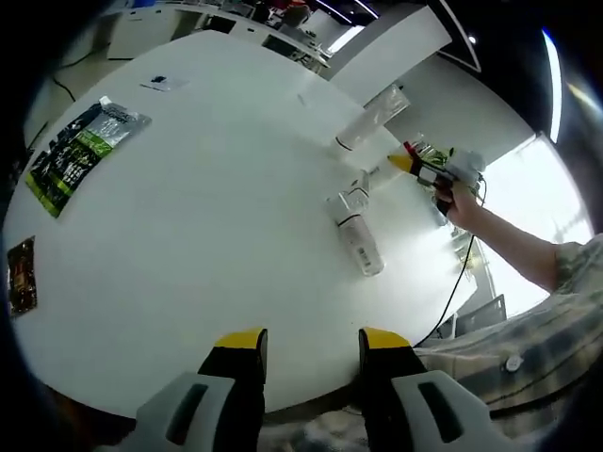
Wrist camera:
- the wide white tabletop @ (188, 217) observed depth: 14.7 centimetres.
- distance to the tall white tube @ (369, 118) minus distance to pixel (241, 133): 5.2 centimetres.
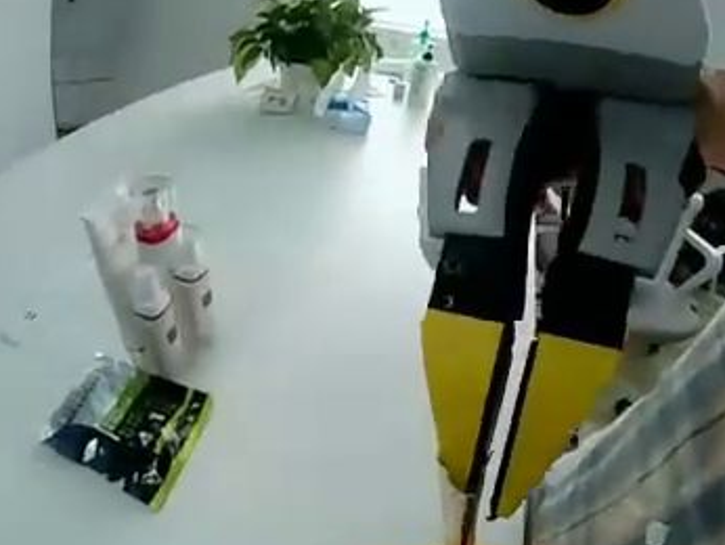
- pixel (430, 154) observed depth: 12.6 centimetres.
